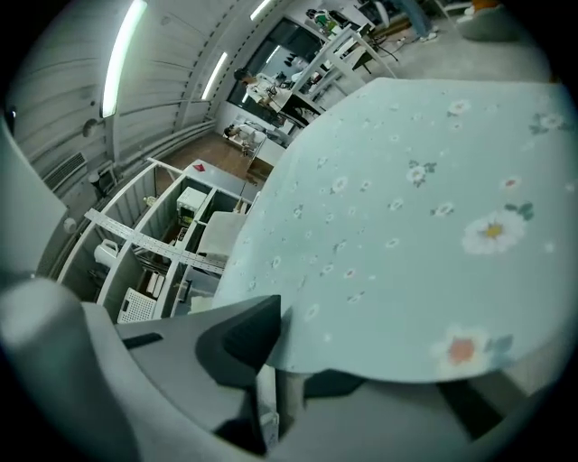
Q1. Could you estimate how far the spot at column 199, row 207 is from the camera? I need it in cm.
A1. 129.2

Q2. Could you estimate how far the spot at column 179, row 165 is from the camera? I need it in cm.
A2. 217.8

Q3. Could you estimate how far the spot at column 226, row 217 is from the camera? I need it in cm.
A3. 120.5

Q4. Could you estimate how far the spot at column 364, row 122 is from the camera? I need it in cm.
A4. 14.8

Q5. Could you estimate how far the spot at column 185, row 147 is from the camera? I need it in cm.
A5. 257.8

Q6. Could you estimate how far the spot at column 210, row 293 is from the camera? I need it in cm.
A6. 90.2

